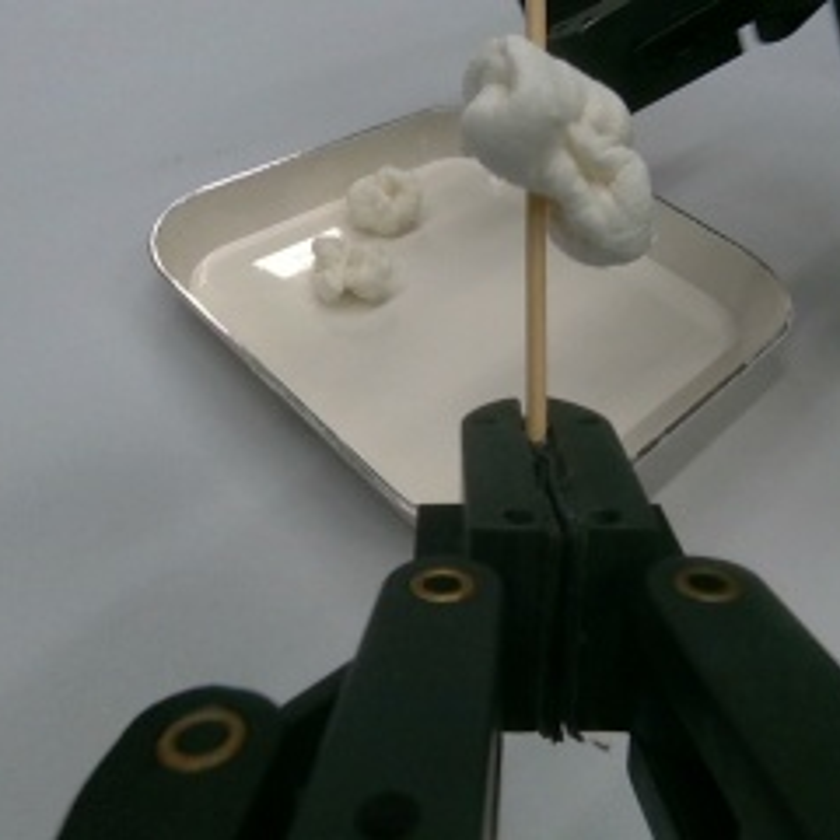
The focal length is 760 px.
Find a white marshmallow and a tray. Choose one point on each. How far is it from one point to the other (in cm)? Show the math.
White marshmallow: at (547, 120), depth ≈ 9.7 cm
Tray: at (670, 323), depth ≈ 24.1 cm
Gap in the image plane ≈ 5.7 cm
Depth gap = 24.1 − 9.7 = 14.4 cm
Straight-line distance = √(gap in the image plane² + depth gap²) = √(5.7² + 14.4²) = 15.5 cm
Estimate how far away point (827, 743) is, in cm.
5.1
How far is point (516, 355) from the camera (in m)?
0.223
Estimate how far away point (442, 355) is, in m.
0.219
